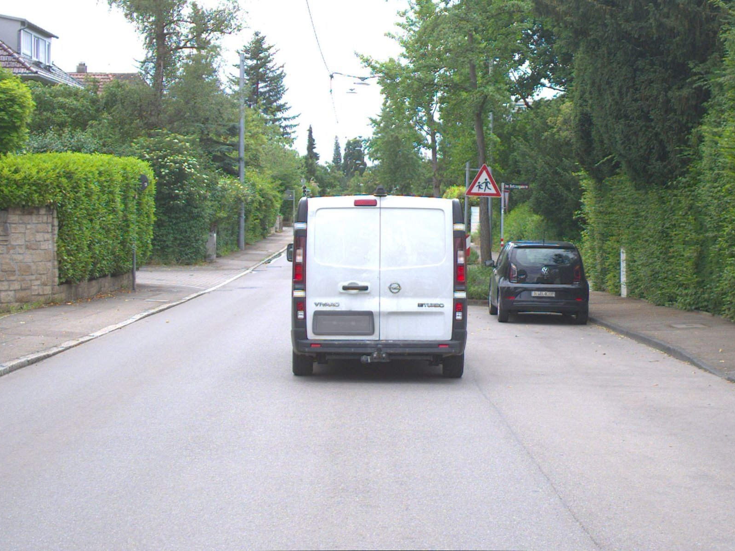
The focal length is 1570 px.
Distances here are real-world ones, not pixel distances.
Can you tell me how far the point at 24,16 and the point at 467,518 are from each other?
61.3 metres

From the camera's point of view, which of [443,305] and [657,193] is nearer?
[443,305]

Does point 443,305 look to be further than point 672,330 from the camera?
No

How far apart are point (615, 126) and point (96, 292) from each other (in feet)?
38.0

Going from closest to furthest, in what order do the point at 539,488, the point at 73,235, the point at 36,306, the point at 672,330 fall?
the point at 539,488 → the point at 672,330 → the point at 36,306 → the point at 73,235

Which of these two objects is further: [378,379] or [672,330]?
[672,330]

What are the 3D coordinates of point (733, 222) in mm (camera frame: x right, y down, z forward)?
(6039, -875, 25882)

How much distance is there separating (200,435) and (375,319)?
162 inches

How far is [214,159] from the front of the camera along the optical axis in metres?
60.0

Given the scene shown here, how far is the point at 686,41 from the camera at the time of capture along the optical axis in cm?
2806

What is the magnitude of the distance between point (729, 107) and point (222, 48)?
35.7 m

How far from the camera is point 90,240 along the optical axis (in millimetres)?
31885

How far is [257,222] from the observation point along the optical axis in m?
73.7

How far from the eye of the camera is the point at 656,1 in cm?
2882

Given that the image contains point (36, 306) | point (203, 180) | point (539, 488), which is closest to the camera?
point (539, 488)

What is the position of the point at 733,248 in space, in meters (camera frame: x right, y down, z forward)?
(6.04, -0.44, 25.89)

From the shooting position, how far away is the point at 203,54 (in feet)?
197

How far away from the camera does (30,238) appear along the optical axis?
29800 millimetres

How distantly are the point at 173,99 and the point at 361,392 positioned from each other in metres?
41.8

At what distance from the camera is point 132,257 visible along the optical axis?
3765 centimetres

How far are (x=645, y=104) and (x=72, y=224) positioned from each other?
1142cm

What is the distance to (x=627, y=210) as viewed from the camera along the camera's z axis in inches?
1451

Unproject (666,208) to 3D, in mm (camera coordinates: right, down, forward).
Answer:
(5984, -1324, 31396)
